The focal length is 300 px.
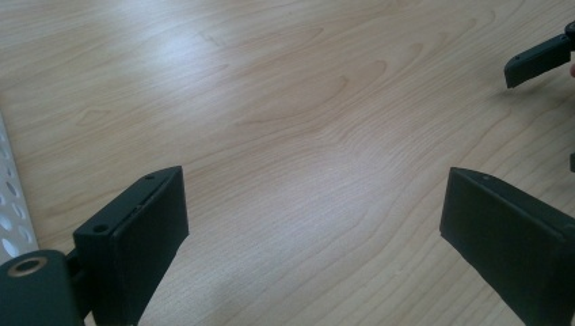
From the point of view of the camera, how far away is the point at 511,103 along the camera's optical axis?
23.2 cm

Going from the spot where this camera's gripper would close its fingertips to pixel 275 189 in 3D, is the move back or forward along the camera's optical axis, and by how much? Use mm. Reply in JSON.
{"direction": "forward", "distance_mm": 62}

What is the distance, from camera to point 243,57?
240 mm

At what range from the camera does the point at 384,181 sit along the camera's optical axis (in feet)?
0.605

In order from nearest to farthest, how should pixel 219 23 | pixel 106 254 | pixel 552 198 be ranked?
pixel 106 254 < pixel 552 198 < pixel 219 23

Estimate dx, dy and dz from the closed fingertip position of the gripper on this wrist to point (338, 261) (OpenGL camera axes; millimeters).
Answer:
(17, -44, -42)

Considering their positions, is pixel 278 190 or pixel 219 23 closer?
pixel 278 190

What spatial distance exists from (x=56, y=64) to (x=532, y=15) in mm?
450

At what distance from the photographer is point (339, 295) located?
5.76 inches

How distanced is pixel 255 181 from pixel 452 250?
11.8 centimetres

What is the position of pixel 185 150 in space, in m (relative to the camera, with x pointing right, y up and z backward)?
(-0.065, 0.008, -0.186)

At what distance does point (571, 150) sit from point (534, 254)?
21.0 centimetres

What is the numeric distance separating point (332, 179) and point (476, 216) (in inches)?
4.10

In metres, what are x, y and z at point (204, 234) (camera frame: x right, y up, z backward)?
(-0.045, -0.038, -0.158)

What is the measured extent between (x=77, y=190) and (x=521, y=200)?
20.1cm

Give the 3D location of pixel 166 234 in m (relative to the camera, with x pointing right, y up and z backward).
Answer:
(-0.034, -0.020, -0.082)

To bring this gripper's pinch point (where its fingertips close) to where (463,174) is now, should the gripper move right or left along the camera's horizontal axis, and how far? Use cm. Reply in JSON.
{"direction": "right", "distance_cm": 4.2}

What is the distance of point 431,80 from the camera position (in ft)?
0.790

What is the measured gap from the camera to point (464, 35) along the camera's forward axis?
28.1cm

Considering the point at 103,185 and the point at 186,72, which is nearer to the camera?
the point at 103,185

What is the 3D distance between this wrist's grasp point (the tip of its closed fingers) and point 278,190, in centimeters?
6.5

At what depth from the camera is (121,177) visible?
17.3 centimetres

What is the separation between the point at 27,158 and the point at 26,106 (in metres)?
0.046

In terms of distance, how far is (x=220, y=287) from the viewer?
14.4 cm

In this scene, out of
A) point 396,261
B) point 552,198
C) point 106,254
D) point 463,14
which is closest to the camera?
point 106,254

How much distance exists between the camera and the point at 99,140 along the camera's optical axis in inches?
7.31

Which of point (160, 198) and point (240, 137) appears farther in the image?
point (240, 137)
